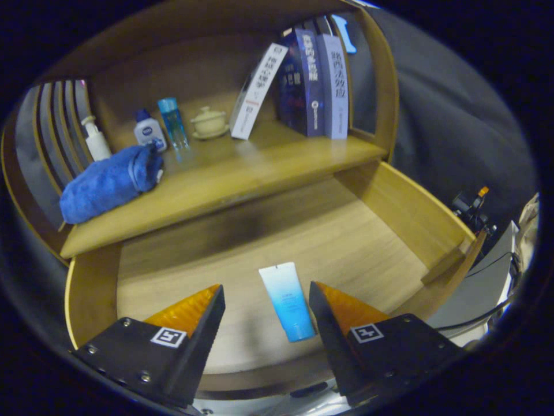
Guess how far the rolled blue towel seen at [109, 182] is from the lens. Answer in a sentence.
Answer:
From the lens, the rolled blue towel seen at [109, 182] is about 17.2 centimeters away.
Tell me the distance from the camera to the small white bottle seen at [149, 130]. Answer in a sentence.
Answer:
The distance between the camera and the small white bottle seen at [149, 130] comes out to 31.1 centimeters.
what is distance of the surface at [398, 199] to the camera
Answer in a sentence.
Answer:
The camera is separated from the surface at [398, 199] by 25.6 centimeters.
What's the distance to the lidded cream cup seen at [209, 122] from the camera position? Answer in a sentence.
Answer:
From the lens, the lidded cream cup seen at [209, 122] is about 33.4 centimeters away.
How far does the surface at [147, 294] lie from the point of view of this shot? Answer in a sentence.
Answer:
The surface at [147, 294] lies at roughly 20.5 centimeters from the camera.
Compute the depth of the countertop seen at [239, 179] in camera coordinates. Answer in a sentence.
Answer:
The z-distance from the camera to the countertop seen at [239, 179] is 21.6 centimeters.
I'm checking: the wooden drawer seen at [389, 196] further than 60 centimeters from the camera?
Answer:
no
